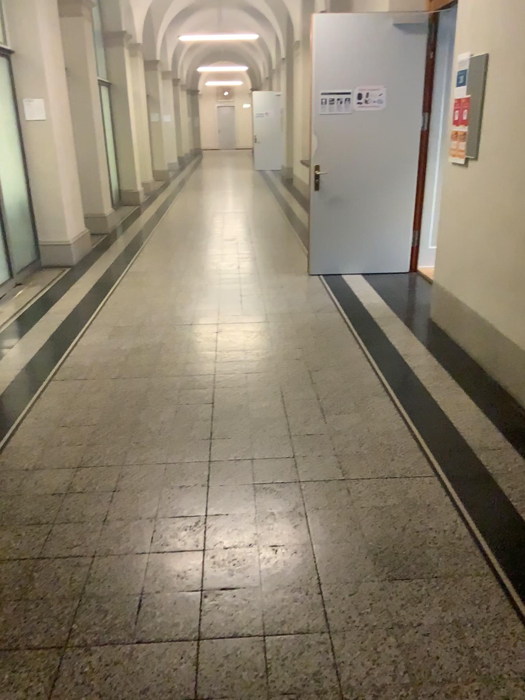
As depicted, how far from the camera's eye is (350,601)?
6.24 feet

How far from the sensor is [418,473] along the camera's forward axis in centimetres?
259

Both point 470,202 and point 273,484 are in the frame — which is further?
point 470,202

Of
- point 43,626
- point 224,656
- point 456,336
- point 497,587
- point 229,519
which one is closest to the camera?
point 224,656

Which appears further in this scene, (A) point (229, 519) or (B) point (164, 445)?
(B) point (164, 445)

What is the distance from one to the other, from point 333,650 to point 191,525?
0.76 m

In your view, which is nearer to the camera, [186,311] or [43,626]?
[43,626]

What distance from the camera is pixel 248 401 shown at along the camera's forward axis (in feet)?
10.7

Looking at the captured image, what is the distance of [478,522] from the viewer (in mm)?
2258

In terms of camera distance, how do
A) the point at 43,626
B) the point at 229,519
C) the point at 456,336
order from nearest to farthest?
the point at 43,626
the point at 229,519
the point at 456,336

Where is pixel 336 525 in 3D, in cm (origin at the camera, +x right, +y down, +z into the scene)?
(29, 71, 227)

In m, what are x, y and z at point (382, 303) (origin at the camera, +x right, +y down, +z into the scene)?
(1.03, -0.33, 4.94)

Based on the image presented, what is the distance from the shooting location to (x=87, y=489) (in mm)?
2512

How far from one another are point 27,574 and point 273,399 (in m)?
1.62

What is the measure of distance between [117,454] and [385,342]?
6.91 feet

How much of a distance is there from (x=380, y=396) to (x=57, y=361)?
6.99 ft

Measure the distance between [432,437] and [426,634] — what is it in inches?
48.2

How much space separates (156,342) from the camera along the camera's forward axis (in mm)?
4172

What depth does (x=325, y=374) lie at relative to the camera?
11.8 feet

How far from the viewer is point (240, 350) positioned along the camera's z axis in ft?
13.1

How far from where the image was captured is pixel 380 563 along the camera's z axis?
2.06 m

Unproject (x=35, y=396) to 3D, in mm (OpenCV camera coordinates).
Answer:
(-1313, 315, 3379)

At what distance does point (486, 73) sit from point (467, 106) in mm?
286
